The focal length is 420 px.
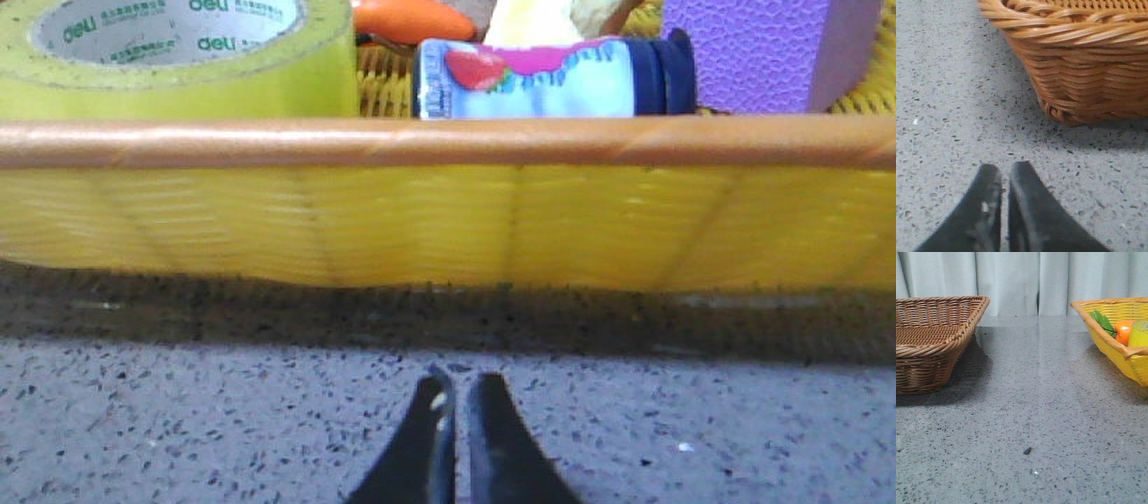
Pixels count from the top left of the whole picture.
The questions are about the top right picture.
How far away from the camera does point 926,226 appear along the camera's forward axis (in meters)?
0.162

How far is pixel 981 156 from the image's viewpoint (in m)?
0.191

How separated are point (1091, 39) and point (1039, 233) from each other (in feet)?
0.288

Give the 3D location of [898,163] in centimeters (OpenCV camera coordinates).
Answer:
(-5.5, 1.6, 18.6)

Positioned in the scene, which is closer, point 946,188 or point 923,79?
point 946,188

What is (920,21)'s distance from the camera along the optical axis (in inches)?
11.54

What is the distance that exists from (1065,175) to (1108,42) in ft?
0.210

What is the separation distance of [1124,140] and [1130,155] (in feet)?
0.033

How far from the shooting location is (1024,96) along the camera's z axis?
0.228 metres

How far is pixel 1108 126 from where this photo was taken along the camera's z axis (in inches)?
8.30

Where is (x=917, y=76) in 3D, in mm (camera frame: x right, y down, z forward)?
(-60, -28, 239)

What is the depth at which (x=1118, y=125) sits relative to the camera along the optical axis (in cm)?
21.1

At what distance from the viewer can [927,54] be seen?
10.18 inches

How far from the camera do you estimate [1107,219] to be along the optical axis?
0.554 feet

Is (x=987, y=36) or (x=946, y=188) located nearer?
(x=946, y=188)

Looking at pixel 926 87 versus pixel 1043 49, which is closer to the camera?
pixel 1043 49

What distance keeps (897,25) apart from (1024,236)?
0.808 ft
